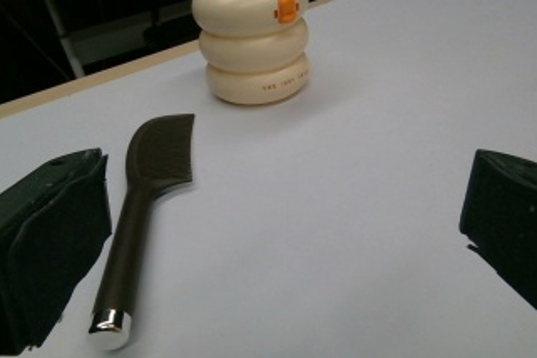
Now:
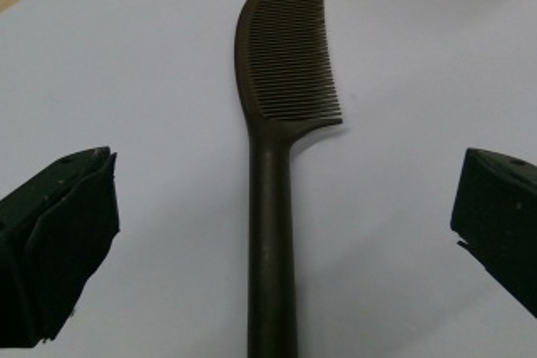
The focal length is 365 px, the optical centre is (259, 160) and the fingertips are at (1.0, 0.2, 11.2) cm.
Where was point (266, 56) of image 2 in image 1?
[151, 147]
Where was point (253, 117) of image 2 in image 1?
[133, 178]
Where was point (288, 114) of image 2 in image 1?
[159, 174]
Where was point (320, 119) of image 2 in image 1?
[180, 178]
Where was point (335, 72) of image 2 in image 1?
[192, 159]
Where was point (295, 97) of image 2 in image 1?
[165, 166]
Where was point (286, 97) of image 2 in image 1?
[159, 166]
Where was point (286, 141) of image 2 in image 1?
[153, 190]
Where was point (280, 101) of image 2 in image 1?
[154, 168]
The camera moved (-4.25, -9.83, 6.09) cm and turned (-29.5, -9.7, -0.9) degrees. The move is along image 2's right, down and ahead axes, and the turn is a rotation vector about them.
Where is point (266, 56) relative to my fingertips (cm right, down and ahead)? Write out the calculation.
Match in image 1: (151, 147)
Lens distortion: small
Corrected for the turn = (151, 147) rotated by (29.5, 9.7, 0.9) degrees = (206, -61)
Parallax in y = -61 - 56 = -117 px
Pixels from centre = -61 - 160 = -221 px
Depth = (focal length · move down - pixels from centre · move ahead) / parallax = (365 · (-9.83) - (-221) · 6.09) / (-117) = (-3587.95 - (-1345.89)) / (-117) = -2242.06 / (-117) = 19.2 cm
Right of the camera = (x - centre x) · depth / focal length = (266 - 259) · 19.2 / 365 = 0.4 cm
Down from the camera = (y - centre y) · depth / focal length = (56 - 160) · 19.2 / 365 = -5.5 cm
Offset = (right, down, depth) - fingertips = (0.4, -5.5, 19.2) - (1.0, 0.2, 11.2) = (-0.6, -5.7, 8.0) cm
Would the fingertips close on that exact spot? no
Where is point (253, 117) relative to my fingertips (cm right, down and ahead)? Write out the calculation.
Match in image 1: (133, 178)
Lens distortion: small
Corrected for the turn = (133, 178) rotated by (29.5, 9.7, 0.9) degrees = (191, -22)
Parallax in y = -22 - 117 = -139 px
Pixels from centre = -22 - 160 = -182 px
Depth = (focal length · move down - pixels from centre · move ahead) / parallax = (365 · (-9.83) - (-182) · 6.09) / (-139) = (-3587.95 - (-1108.38)) / (-139) = -2479.57 / (-139) = 17.8 cm
Right of the camera = (x - centre x) · depth / focal length = (253 - 259) · 17.8 / 365 = -0.3 cm
Down from the camera = (y - centre y) · depth / focal length = (117 - 160) · 17.8 / 365 = -2.1 cm
Offset = (right, down, depth) - fingertips = (-0.3, -2.1, 17.8) - (1.0, 0.2, 11.2) = (-1.3, -2.3, 6.6) cm
Would the fingertips close on that exact spot? no
